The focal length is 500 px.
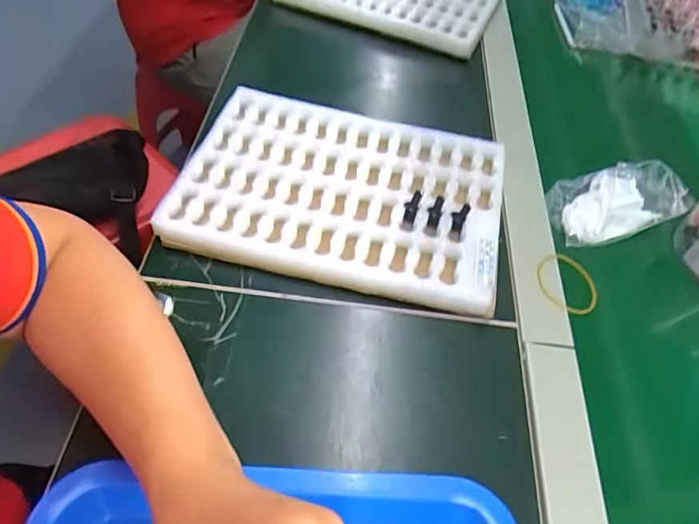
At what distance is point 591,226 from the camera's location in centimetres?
45.4

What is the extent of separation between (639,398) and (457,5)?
61.0 centimetres

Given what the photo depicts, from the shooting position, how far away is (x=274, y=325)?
1.238 ft

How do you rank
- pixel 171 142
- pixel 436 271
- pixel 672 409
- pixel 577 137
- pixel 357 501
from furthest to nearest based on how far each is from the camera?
pixel 171 142 → pixel 577 137 → pixel 672 409 → pixel 436 271 → pixel 357 501

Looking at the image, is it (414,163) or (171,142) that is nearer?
(414,163)

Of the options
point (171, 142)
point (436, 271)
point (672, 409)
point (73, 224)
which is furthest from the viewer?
point (171, 142)

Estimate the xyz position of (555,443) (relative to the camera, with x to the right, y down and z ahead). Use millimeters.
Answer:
(148, 130, 358)

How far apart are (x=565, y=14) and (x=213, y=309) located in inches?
25.48

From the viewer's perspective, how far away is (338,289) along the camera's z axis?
1.289 ft

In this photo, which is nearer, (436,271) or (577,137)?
(436,271)

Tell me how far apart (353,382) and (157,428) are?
0.146 meters

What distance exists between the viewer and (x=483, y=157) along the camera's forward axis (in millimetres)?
467

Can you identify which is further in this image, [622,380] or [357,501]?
[622,380]

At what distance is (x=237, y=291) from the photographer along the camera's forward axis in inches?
15.33

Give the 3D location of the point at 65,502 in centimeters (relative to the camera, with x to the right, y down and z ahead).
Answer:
(-15.2, 12.9, 26.7)

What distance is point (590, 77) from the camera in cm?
70.3

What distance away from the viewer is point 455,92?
634 mm

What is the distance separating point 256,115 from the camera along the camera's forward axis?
485mm

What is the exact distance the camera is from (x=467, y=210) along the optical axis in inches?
16.22

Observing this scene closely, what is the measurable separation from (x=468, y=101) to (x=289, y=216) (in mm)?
331

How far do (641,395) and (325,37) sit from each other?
26.96 inches

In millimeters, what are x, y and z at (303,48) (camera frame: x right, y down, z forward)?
(-66, -306, 717)

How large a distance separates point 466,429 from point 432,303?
3.76 inches
